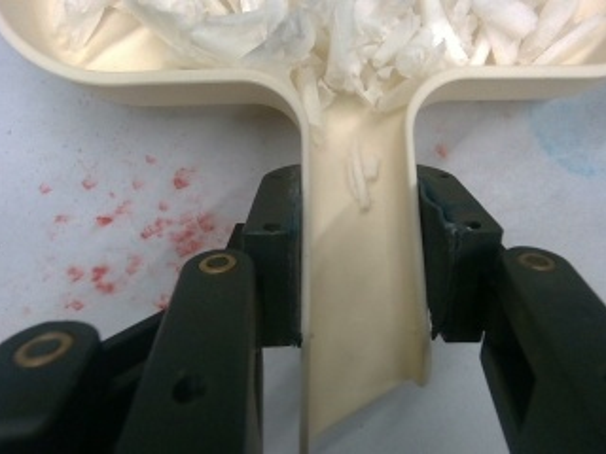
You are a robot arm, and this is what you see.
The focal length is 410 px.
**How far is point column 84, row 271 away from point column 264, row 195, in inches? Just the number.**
3

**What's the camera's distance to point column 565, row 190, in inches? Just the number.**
5

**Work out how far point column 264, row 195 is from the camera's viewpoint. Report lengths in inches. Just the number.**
3

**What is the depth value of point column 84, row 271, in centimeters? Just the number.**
12

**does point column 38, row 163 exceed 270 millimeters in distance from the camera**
No.

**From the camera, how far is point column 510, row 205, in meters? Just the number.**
0.12

